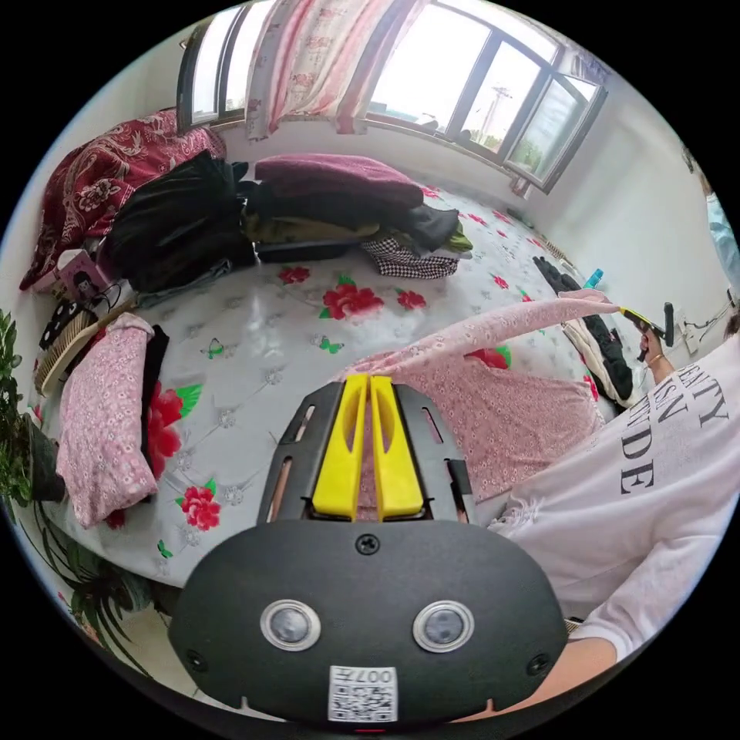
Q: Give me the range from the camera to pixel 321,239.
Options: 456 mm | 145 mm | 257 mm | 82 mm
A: 456 mm
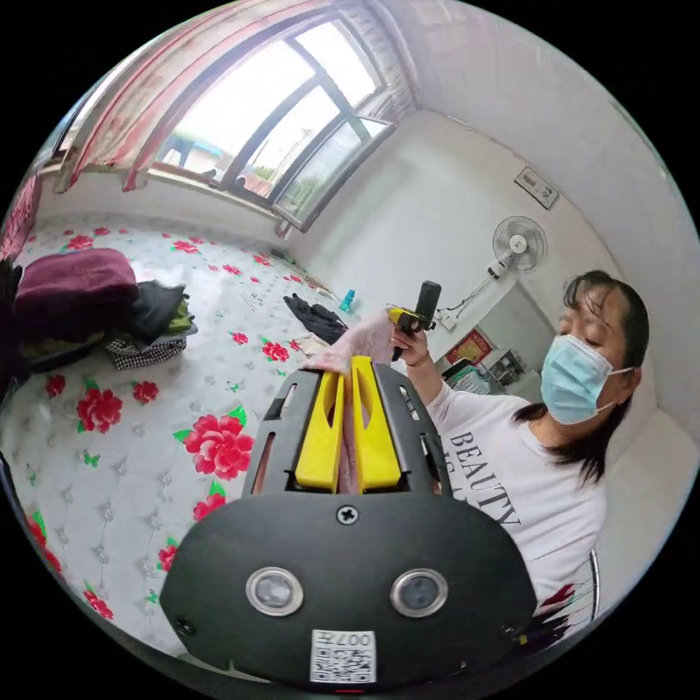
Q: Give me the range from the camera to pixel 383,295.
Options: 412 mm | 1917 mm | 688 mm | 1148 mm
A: 1917 mm
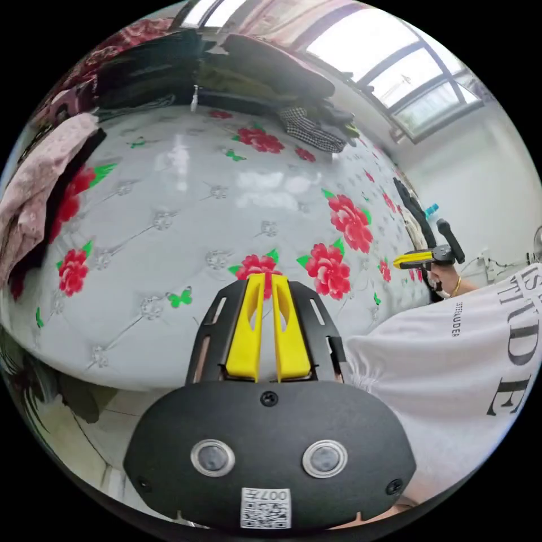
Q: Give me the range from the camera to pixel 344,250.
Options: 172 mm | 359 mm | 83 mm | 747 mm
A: 359 mm
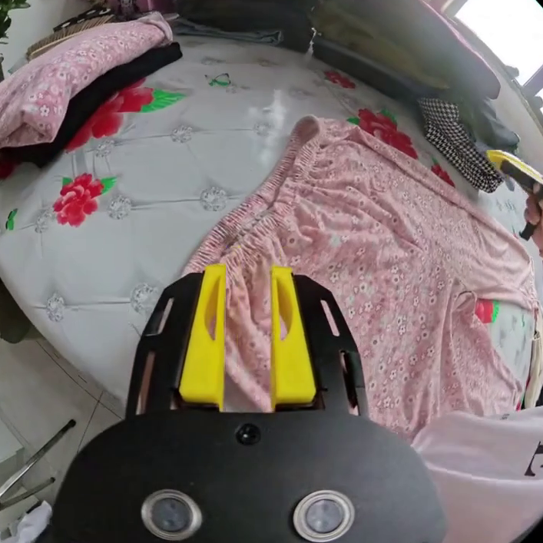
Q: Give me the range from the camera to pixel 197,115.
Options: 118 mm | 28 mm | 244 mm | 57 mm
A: 244 mm
